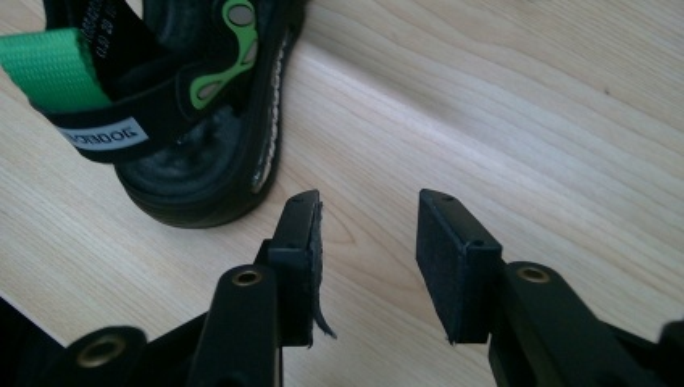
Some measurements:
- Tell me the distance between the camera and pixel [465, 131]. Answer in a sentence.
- The estimated depth of pixel [465, 131] from the camera is 0.175 m.
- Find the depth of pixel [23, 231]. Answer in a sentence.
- Relative to the camera, pixel [23, 231] sits at a depth of 0.180 m.
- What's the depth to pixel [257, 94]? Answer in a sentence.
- As far as I can tell, pixel [257, 94] is 0.153 m from the camera.
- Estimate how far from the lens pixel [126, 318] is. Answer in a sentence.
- Pixel [126, 318] appears at a camera distance of 0.170 m.
